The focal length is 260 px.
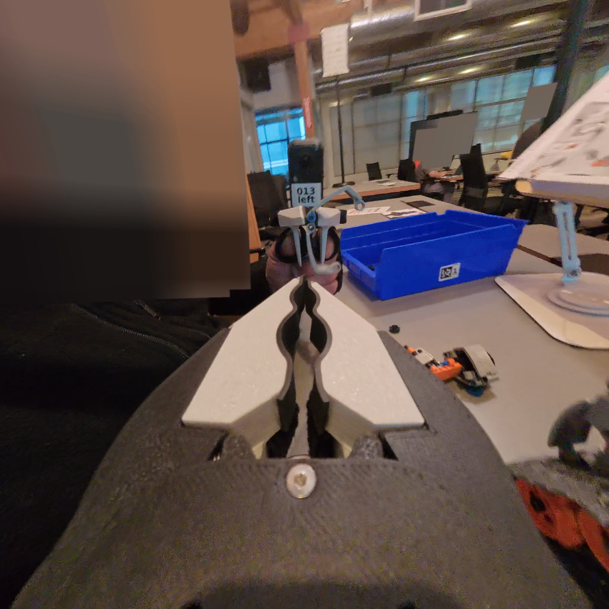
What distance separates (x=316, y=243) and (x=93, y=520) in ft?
0.864

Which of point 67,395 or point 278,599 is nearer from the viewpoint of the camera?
point 278,599

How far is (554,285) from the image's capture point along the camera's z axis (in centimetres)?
43.6

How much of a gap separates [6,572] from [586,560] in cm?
35.3

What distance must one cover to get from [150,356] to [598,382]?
0.460 m

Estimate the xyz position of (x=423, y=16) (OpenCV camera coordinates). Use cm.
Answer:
(154.2, -373.1, 331.6)

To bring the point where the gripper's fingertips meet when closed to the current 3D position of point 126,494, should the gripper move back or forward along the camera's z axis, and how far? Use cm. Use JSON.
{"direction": "back", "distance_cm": 10.2}

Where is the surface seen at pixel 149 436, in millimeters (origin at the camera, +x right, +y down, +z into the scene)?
(-37, 31, 60)

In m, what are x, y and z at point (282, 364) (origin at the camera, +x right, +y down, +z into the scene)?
(-0.007, 0.019, 0.079)

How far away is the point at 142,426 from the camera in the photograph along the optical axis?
0.062 m

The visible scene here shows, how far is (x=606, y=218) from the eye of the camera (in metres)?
2.336

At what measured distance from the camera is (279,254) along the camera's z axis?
0.302 meters

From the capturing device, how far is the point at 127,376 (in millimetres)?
234

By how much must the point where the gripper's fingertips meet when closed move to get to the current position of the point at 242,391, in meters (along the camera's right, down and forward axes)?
(-0.018, 0.039, -0.082)

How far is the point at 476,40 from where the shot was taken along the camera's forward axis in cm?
418.7

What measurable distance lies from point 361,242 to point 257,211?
215.7 cm

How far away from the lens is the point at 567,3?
11.903 ft

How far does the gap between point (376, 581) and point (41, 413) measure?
0.798 feet

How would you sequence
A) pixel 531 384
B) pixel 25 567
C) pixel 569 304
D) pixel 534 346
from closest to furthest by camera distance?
pixel 25 567
pixel 531 384
pixel 534 346
pixel 569 304

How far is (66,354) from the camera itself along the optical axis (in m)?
0.199

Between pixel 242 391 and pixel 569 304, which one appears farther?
pixel 569 304

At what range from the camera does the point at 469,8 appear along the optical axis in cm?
320.7

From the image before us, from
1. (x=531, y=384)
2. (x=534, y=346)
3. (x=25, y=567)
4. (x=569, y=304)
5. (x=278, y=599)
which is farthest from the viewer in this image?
(x=569, y=304)

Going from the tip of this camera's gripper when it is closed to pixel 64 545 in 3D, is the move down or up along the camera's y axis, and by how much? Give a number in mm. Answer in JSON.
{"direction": "down", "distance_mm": 57}

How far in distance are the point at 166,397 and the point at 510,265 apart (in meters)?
0.673

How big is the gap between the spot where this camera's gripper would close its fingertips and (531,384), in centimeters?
28.8

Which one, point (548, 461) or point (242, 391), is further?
point (548, 461)
